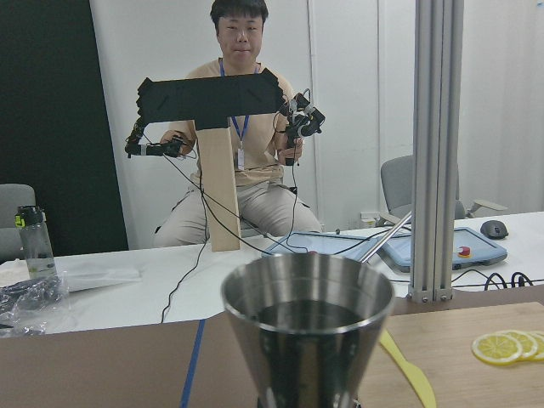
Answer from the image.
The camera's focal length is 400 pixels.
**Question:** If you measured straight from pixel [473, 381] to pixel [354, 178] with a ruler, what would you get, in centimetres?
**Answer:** Around 221.5 centimetres.

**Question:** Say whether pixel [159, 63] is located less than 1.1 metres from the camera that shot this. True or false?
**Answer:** False

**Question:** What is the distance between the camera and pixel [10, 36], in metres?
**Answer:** Depth: 2.125 metres.

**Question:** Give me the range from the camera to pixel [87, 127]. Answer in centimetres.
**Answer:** The depth is 227.9 centimetres.

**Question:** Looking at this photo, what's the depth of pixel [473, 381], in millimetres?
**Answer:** It's roughly 467 millimetres from the lens.

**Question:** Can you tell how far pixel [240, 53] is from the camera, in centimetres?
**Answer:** Roughly 160.4 centimetres from the viewpoint.

